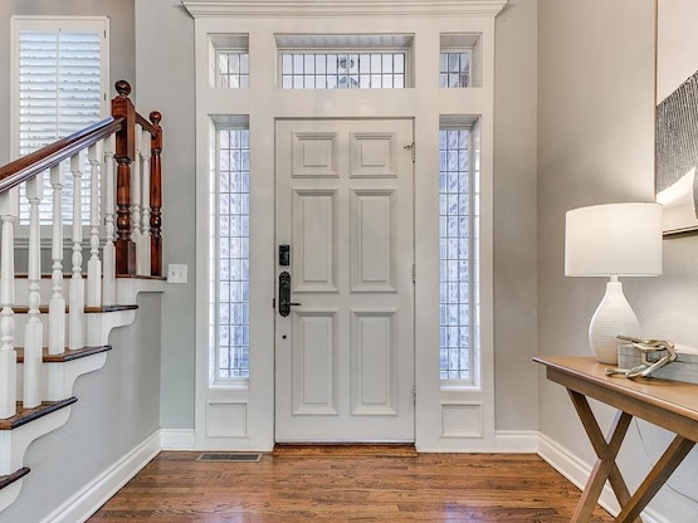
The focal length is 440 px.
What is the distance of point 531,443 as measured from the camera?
2.72 m

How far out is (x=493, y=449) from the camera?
8.90ft

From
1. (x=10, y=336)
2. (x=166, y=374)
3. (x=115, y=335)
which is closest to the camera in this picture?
(x=10, y=336)

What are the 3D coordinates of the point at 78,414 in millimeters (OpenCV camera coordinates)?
(-1174, 662, 1907)

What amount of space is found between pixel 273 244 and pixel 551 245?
65.0 inches

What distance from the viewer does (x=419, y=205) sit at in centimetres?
272

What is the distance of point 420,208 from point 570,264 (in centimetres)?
117

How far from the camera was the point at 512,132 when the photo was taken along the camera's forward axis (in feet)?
8.96

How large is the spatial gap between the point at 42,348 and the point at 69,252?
1.64 meters

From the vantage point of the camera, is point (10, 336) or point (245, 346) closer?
point (10, 336)

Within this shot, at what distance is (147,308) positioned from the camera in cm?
254

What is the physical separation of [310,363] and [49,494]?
142 centimetres

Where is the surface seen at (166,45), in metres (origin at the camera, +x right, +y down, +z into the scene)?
(-1.14, -1.35, 2.71)

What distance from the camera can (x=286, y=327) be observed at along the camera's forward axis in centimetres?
275

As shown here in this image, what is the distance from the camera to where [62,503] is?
71.1 inches

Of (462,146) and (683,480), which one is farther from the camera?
(462,146)

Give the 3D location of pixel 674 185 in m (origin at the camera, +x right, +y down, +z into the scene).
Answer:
(1.19, -0.28, 1.62)

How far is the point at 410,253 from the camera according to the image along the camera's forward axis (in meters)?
2.75

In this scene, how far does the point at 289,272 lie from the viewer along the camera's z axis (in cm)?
275

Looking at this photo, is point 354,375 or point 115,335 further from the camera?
point 354,375

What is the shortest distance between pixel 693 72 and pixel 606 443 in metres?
1.36

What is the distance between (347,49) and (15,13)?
2.47 m

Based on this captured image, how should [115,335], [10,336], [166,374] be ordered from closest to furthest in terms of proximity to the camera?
[10,336]
[115,335]
[166,374]
